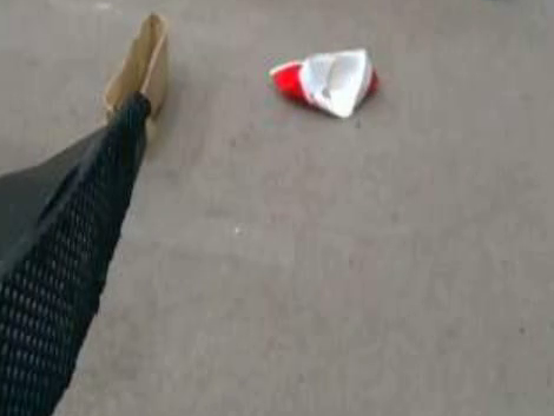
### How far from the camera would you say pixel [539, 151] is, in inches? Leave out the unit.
31.3

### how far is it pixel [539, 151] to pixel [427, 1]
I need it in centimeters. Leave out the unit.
45.1

